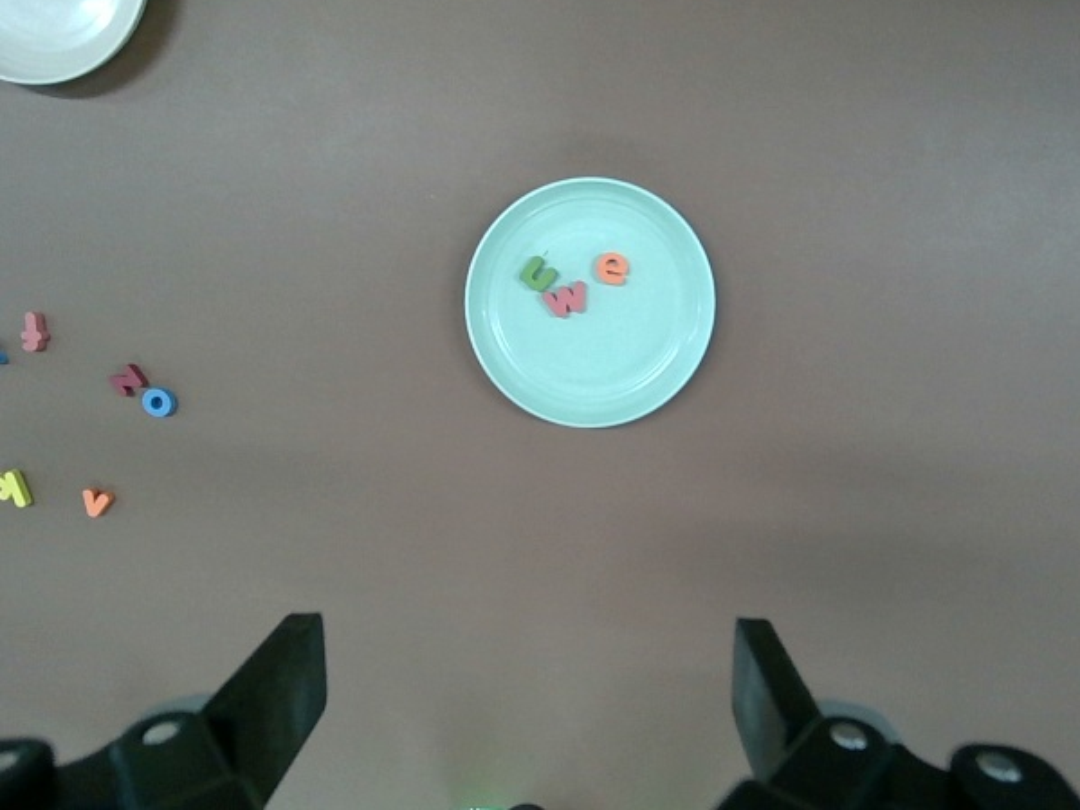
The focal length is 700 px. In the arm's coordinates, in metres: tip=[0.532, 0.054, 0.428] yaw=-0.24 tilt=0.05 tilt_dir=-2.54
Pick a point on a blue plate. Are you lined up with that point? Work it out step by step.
Blue plate: at (599, 367)
Spot straight below the gripper: (582, 371)
Gap right in the picture ≈ 0.015 m
Gap up in the picture ≈ 0.004 m
Picture right, in the arm's axes = (cos(yaw), sin(yaw)) = (cos(-0.24), sin(-0.24)) = (0.971, -0.238)
Picture up, in the arm's axes = (-sin(yaw), cos(yaw)) = (0.238, 0.971)
Move = gap right × picture right + gap up × picture up = 0.015 × (0.971, -0.238) + 0.004 × (0.238, 0.971) = (0.016, 0.000) m
Goal = tip + move = (0.532, 0.054) + (0.016, 0.000) = (0.548, 0.054) m
Length of the move = √(0.016² + 0.000²) = 0.016 m
Lined up (within 0.02 m)? 0.016 < 0.02, so yes
